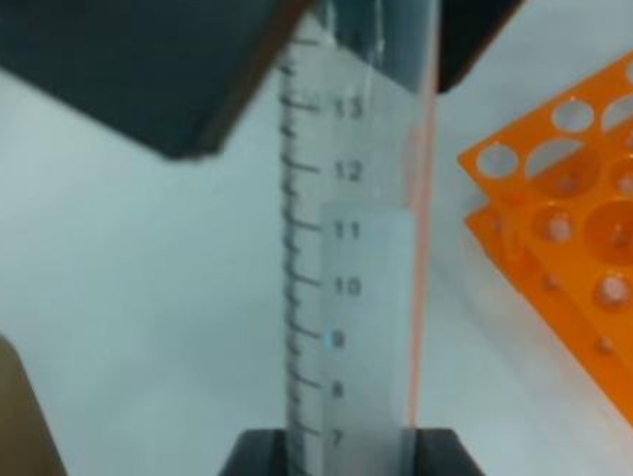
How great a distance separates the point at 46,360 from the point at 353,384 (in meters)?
0.318

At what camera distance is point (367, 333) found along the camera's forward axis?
0.100 metres

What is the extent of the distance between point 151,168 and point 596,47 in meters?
0.221

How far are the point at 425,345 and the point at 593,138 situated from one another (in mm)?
107

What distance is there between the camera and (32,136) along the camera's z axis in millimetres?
456

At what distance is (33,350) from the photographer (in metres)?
0.394

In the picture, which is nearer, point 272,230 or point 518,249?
point 518,249

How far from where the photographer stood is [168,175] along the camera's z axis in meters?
0.427

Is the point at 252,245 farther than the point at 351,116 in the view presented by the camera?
Yes

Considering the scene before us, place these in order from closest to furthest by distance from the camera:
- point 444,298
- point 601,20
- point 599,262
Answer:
1. point 599,262
2. point 444,298
3. point 601,20

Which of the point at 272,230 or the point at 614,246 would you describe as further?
the point at 272,230

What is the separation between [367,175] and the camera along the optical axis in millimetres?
95

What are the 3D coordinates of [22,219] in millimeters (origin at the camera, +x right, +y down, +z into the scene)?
(-145, -9, 432)

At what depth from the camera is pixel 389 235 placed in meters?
0.098

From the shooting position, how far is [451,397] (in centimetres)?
35.4

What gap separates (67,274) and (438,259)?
174 millimetres

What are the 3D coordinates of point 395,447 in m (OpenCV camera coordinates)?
(0.010, 0.025, 0.105)

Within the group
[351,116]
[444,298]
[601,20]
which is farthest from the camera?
[601,20]

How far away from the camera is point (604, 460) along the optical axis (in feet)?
1.092

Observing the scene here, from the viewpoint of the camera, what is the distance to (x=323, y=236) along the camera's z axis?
98 mm

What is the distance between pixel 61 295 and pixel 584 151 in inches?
9.44

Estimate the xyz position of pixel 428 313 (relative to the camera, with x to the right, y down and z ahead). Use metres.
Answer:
(0.048, 0.032, 0.373)

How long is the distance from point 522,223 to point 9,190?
10.26 inches
